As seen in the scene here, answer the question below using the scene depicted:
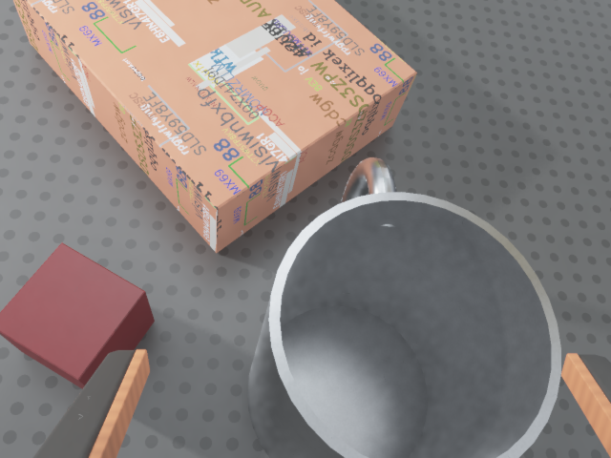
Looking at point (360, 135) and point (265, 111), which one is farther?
point (360, 135)

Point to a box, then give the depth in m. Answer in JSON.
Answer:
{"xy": [224, 93], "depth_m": 0.259}

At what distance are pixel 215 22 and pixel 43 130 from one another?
10.7cm

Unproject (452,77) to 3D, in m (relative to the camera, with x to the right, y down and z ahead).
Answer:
(0.095, -0.097, 0.351)

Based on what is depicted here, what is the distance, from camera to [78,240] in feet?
0.866

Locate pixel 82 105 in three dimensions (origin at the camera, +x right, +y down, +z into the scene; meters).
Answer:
(-0.122, -0.068, 0.299)

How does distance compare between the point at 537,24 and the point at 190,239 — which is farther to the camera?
the point at 537,24

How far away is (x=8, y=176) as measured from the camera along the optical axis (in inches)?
10.77

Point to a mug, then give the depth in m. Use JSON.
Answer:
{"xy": [403, 335], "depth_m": 0.261}

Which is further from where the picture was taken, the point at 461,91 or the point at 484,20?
the point at 484,20

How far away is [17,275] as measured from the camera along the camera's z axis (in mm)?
252

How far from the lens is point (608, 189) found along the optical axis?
1.078ft

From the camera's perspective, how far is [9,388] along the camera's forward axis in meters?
0.230

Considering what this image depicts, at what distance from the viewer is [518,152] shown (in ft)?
1.087

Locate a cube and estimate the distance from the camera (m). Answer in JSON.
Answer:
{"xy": [75, 315], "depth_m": 0.208}

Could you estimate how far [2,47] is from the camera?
309 mm

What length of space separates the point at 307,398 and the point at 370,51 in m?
0.177

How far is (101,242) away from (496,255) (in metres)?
0.184

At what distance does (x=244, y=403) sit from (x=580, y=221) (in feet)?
0.707

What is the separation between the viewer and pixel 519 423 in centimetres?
15.5
